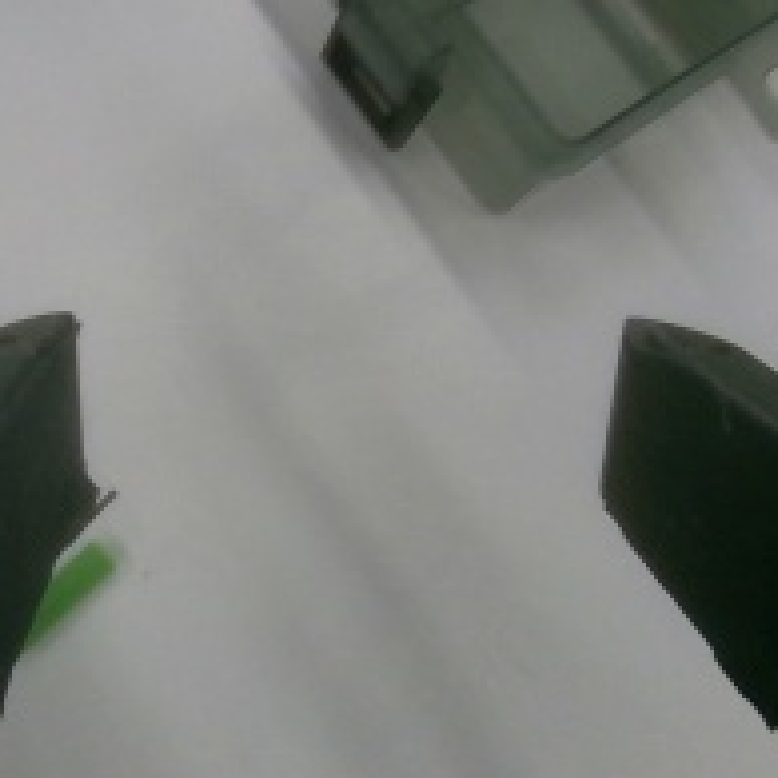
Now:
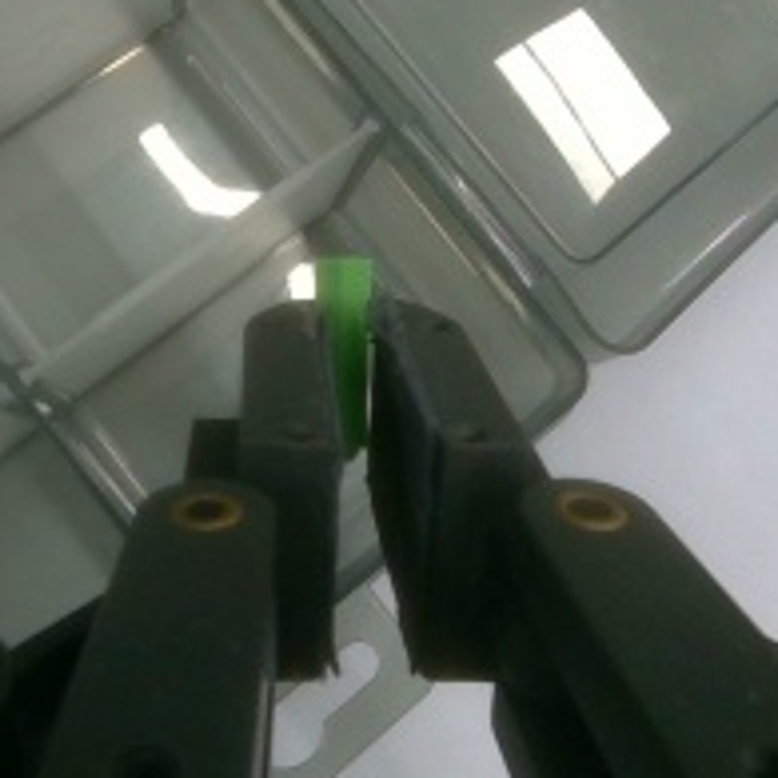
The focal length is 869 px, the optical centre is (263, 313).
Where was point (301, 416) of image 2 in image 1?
on the gripper
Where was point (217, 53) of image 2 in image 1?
out of view
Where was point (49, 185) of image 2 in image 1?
out of view
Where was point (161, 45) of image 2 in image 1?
out of view
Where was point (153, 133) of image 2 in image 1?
out of view
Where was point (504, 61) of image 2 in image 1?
out of view
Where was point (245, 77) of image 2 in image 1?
out of view
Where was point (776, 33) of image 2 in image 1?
out of view
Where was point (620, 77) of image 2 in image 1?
out of view
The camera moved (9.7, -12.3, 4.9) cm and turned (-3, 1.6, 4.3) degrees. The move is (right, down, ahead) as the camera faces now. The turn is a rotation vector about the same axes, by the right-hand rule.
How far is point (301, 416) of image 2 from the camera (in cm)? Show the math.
In image 1: it moves with the camera, so can't triangulate
Depth ≈ 7.7 cm
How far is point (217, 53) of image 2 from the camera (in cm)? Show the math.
In image 1: out of view, so can't triangulate
Depth ≈ 16.7 cm
